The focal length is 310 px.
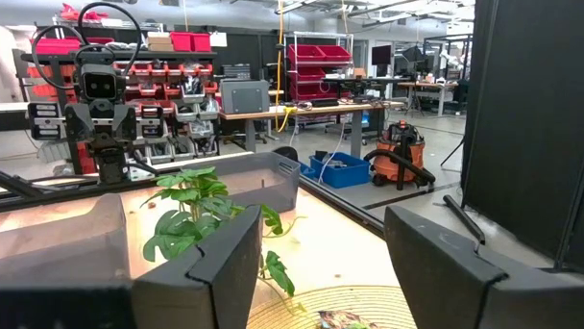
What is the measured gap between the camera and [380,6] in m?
4.869

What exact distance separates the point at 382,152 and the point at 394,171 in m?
0.201

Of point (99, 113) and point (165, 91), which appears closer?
point (99, 113)

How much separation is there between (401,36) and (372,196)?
373.2cm

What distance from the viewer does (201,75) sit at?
2214 mm

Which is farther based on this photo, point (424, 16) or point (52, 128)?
point (424, 16)

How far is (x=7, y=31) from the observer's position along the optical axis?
3.765m

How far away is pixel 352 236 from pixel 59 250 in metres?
0.371

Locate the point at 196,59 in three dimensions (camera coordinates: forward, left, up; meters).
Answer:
(2.190, 0.672, 0.740)

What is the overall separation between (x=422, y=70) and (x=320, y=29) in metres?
1.806

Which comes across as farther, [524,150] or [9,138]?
[9,138]

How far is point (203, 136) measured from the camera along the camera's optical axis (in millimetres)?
2306

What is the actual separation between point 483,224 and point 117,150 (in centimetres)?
231.5

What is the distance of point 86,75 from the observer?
1.581 ft

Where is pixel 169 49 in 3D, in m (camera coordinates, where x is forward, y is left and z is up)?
(2.144, 0.844, 0.791)

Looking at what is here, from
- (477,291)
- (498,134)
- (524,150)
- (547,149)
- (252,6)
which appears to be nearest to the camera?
(477,291)

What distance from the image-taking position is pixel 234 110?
228.0 cm

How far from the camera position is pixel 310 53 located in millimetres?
4492

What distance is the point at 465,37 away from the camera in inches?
200.42

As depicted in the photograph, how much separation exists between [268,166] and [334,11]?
16.559 feet

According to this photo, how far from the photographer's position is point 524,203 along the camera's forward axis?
1.877m

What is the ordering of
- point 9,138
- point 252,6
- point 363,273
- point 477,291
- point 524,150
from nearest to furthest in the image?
point 477,291, point 363,273, point 524,150, point 9,138, point 252,6

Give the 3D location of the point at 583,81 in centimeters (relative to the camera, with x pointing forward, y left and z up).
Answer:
(146.6, -139.7, 39.8)
